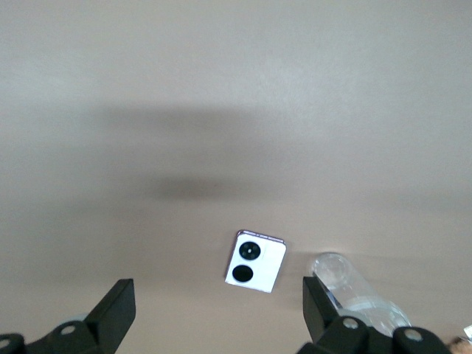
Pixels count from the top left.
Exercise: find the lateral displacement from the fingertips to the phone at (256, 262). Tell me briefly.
It's 4.1 cm right.
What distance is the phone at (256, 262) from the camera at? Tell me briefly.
The depth is 43.0 cm.
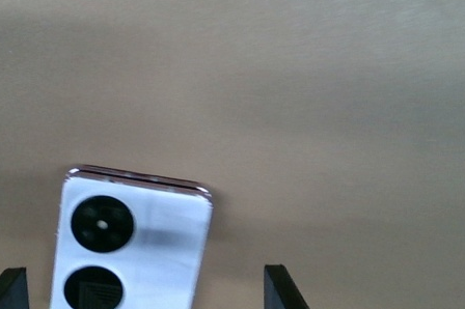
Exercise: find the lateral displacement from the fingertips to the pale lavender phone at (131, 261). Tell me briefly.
It's 1.0 cm left.
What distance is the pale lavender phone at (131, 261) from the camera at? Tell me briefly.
The depth is 20.3 cm.
